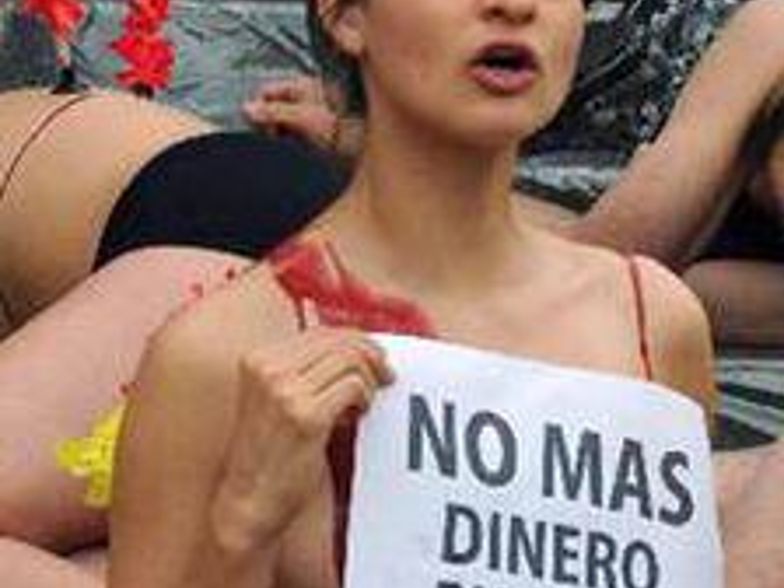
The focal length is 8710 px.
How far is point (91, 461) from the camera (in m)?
8.56
